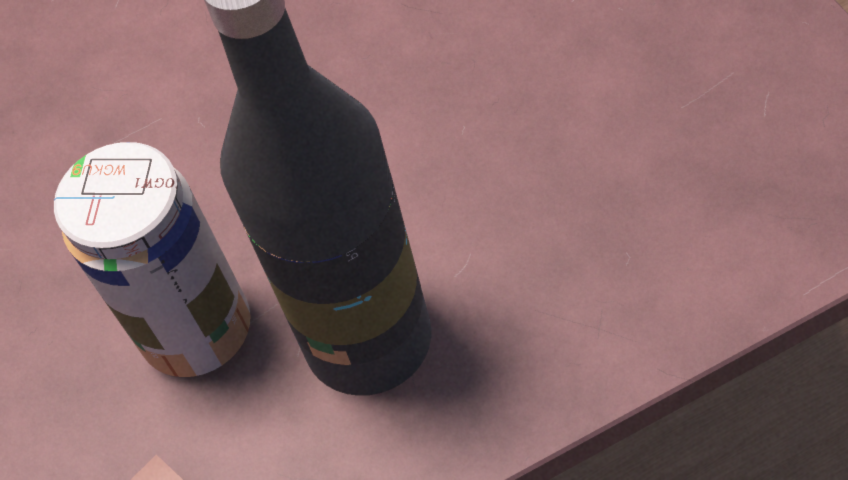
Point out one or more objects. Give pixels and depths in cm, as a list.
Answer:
- jar [152, 258]: 65.0 cm

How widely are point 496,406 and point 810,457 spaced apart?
70.0cm

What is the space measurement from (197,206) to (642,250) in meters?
0.263

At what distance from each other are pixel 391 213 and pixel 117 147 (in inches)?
5.92

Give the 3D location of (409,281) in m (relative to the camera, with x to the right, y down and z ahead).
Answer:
(-0.008, 0.022, 0.682)

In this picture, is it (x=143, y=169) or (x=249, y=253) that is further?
(x=249, y=253)

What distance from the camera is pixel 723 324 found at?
2.404 ft

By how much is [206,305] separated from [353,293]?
0.105 m

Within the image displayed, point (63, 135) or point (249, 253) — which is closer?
point (249, 253)

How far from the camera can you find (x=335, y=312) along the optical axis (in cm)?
65.5

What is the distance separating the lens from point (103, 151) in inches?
26.20

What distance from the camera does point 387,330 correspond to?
687mm

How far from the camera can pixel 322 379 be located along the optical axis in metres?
0.741

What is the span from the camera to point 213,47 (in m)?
0.892

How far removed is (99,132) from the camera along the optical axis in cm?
86.6

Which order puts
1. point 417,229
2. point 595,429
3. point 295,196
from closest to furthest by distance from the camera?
point 295,196 < point 595,429 < point 417,229

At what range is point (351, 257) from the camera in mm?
618

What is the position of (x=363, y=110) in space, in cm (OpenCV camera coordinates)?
(-2.8, -6.0, 59.8)
